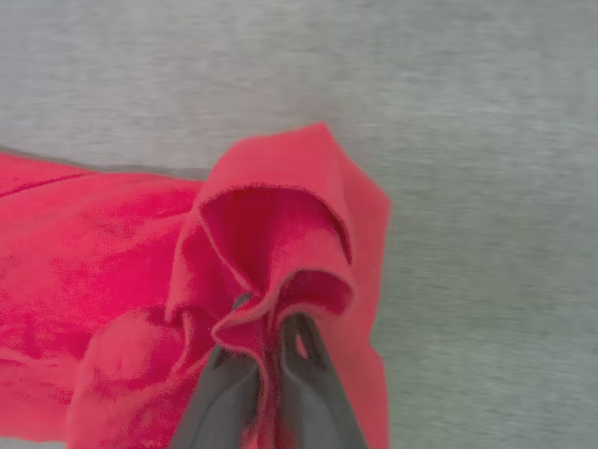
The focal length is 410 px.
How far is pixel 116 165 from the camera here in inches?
6.84

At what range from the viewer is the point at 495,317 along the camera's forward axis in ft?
0.50

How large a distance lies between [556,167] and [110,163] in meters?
0.17

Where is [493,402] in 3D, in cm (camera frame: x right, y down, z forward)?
(7.1, 6.5, 15.3)

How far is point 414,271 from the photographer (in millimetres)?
157

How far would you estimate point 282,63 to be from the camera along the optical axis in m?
0.17

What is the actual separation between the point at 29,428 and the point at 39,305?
0.06 m

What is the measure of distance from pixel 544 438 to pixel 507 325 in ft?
0.14

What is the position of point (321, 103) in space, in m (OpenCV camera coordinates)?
(0.009, -0.047, 0.163)

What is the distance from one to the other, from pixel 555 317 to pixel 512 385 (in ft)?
0.09

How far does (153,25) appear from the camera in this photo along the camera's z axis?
0.17 metres

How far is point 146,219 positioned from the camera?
0.16 m

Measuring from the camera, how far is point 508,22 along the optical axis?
15.6 cm

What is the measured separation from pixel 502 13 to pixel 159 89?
0.447 feet

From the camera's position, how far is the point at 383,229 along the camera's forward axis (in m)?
0.16

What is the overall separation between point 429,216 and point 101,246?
129 millimetres

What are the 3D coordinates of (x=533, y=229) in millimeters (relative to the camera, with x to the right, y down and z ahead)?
(83, 2, 153)

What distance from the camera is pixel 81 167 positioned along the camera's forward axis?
0.18 m
